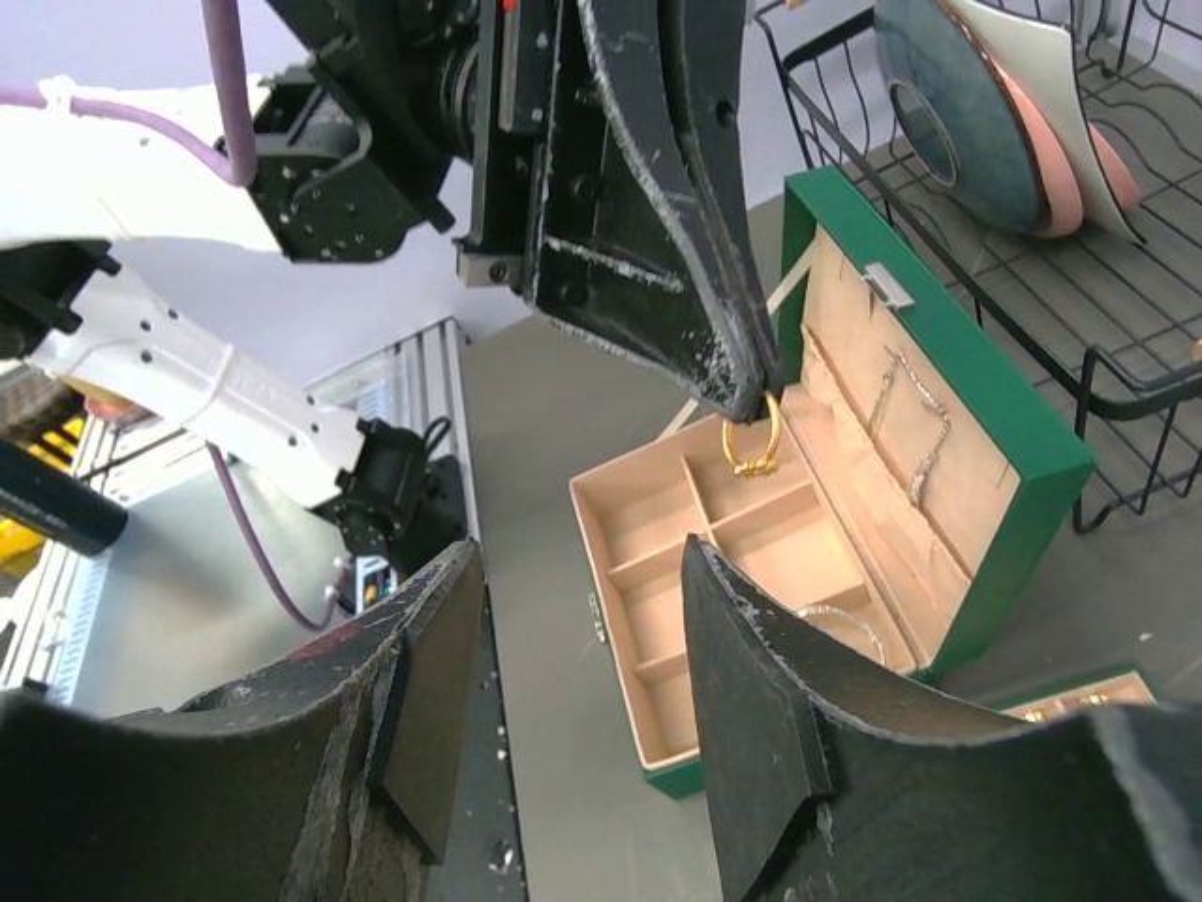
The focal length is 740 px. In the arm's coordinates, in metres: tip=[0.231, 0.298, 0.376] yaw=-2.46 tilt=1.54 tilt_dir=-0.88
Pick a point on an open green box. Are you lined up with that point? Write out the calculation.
Open green box: at (1024, 493)
Going straight down, the gripper lands at: (814, 857)
Offset right in the image ~ 0.120 m
Offset up in the image ~ 0.081 m
Image right, in the arm's axes = (cos(yaw), sin(yaw)) = (cos(-2.46), sin(-2.46)) = (-0.777, -0.630)
Image up, in the arm's axes = (-sin(yaw), cos(yaw)) = (0.630, -0.777)
Move = offset right * image right + offset up * image up = 0.120 * (-0.777, -0.630) + 0.081 * (0.630, -0.777) = (-0.042, -0.139) m
Target = tip + move = (0.231, 0.298) + (-0.042, -0.139) = (0.189, 0.159) m
Length of the move = sqrt((-0.042)**2 + (-0.139)**2) = 0.145 m
Lined up (within 0.02 m)? 0.145 >= 0.02, so no
